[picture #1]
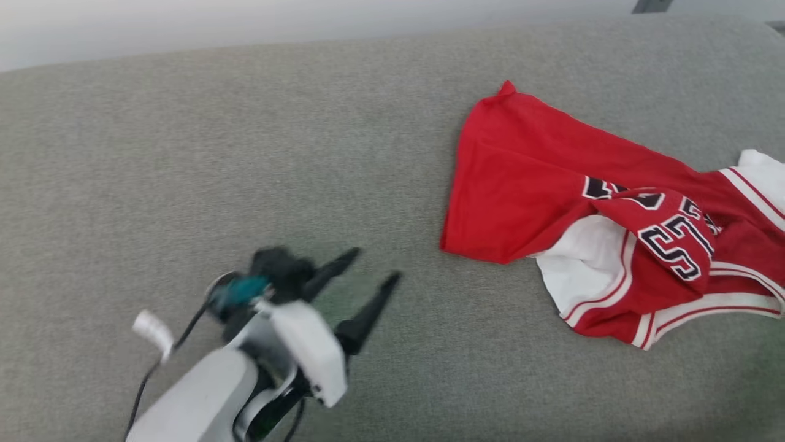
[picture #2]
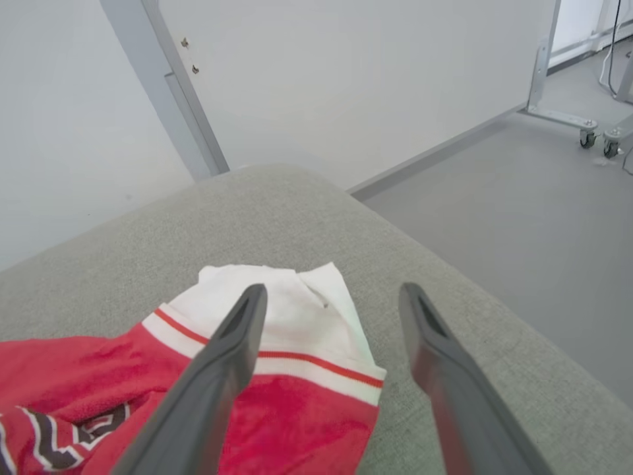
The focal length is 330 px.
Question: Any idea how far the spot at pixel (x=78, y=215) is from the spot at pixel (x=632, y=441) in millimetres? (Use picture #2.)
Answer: 637 mm

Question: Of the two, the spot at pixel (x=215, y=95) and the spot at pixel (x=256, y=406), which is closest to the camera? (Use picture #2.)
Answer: the spot at pixel (x=256, y=406)

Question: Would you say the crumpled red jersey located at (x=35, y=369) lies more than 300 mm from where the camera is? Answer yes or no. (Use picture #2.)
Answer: no

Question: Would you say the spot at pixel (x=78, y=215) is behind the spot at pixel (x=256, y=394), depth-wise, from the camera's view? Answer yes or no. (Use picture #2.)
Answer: yes

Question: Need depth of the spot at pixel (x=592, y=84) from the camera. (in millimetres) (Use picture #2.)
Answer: 1140 mm

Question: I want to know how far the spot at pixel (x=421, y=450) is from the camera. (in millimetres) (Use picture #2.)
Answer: 154 mm

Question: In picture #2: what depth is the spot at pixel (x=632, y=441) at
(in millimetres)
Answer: 153 mm

